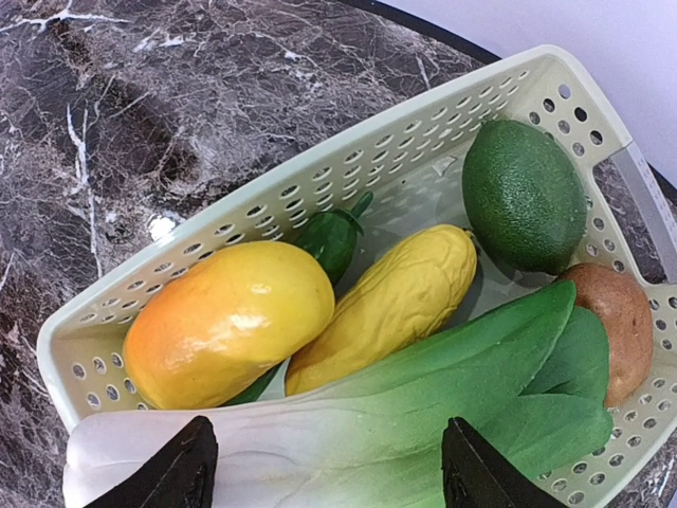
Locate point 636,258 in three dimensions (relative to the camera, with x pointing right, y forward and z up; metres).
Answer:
(0.240, 0.212, -0.003)

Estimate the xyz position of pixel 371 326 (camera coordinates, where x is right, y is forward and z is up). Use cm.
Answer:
(1.9, 15.2, -3.1)

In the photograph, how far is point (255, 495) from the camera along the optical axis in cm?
8.9

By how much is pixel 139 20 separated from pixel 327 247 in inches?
10.08

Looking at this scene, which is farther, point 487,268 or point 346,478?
point 487,268

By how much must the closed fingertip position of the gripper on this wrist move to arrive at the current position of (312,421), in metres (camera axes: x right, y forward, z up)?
(-0.005, 0.012, 0.000)

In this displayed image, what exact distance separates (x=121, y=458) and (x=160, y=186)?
0.169 metres

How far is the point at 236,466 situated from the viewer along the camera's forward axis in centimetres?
9.3

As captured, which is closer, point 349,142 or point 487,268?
point 349,142

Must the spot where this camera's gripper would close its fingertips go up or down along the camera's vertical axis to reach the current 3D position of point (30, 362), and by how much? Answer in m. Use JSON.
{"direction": "down", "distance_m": 0.027}

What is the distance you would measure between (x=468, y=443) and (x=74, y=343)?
0.520 ft

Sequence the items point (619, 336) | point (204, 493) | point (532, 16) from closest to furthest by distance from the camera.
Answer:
point (204, 493) → point (619, 336) → point (532, 16)

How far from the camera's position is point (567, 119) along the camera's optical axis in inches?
6.27

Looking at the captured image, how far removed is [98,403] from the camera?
0.129 meters

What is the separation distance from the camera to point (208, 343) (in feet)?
0.421

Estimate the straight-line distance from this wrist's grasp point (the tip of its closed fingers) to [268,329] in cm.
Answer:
4.8

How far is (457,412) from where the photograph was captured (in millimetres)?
110

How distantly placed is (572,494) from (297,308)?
16.1 cm

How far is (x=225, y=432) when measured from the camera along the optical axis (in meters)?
0.100

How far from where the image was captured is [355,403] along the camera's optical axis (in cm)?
11.0

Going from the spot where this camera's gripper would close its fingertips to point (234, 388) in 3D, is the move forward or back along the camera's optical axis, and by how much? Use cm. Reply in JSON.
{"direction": "forward", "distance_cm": 4.7}

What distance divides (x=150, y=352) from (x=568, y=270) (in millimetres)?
209

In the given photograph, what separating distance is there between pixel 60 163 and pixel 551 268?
1.087ft

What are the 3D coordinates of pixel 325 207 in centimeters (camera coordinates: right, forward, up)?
(-0.2, 17.9, 2.3)

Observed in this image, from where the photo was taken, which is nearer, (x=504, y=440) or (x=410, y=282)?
(x=504, y=440)

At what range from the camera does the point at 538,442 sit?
114 mm

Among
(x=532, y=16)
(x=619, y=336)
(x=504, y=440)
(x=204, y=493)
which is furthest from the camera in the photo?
(x=532, y=16)
